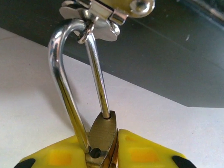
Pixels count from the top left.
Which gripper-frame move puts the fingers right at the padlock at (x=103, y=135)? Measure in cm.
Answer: 0.0 centimeters right, 1.1 centimeters up and 0.7 centimeters back
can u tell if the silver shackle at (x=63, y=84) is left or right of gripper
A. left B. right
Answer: A
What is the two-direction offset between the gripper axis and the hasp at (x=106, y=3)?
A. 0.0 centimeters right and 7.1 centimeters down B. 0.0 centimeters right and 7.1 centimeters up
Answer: B
